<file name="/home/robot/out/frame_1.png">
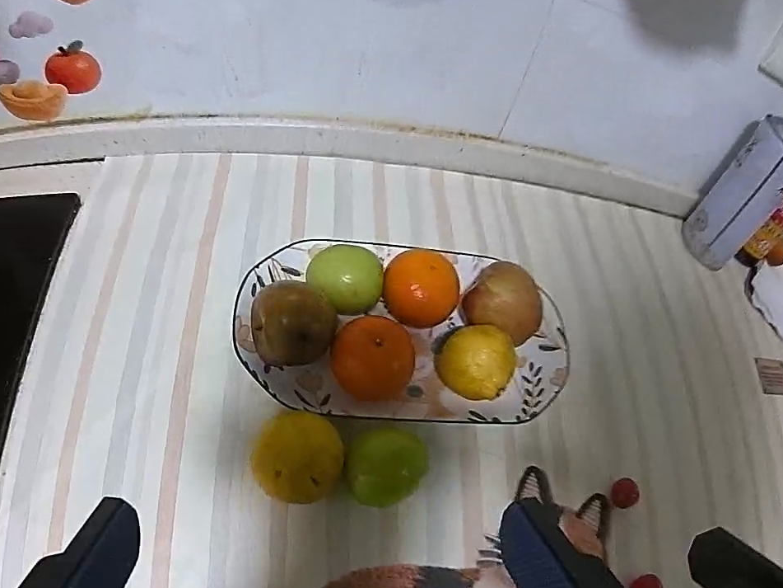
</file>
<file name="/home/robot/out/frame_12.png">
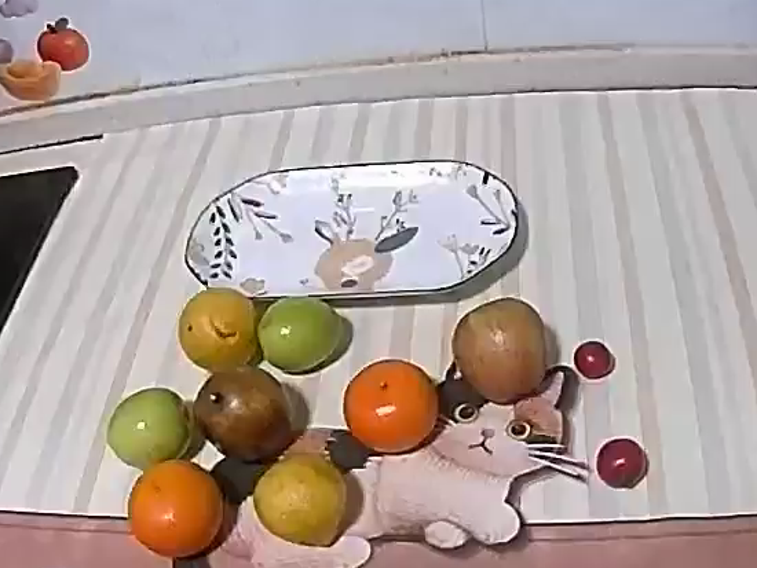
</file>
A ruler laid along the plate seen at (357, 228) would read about 291 mm.
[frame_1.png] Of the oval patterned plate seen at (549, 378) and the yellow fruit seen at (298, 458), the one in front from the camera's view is the yellow fruit.
